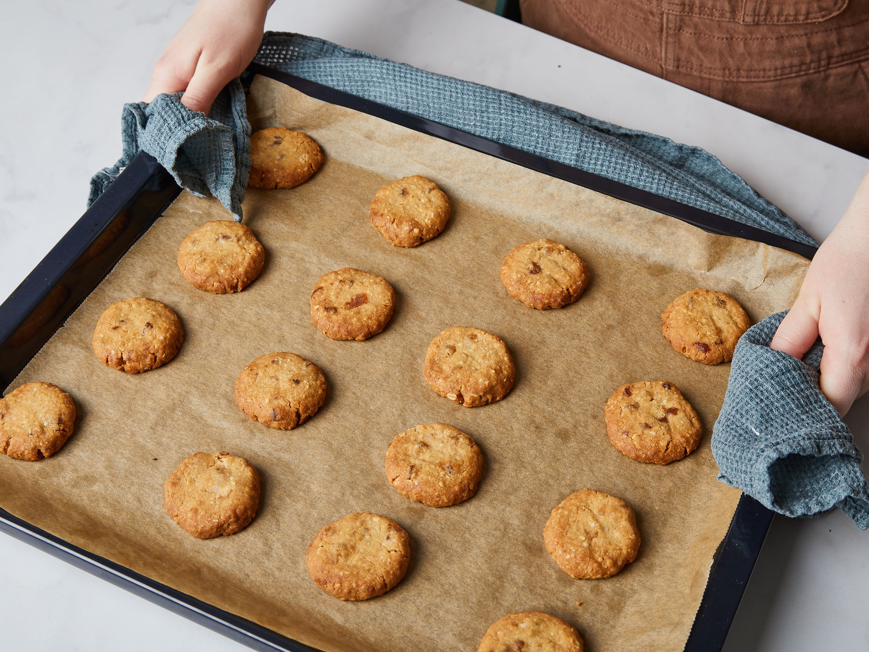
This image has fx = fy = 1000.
**What width must the gripper clear to close on the cookie at 359,556? I need it in metres.**
~0.063m

**What's the depth to the cookie at 359,556? I need it in metres.**
~0.598m

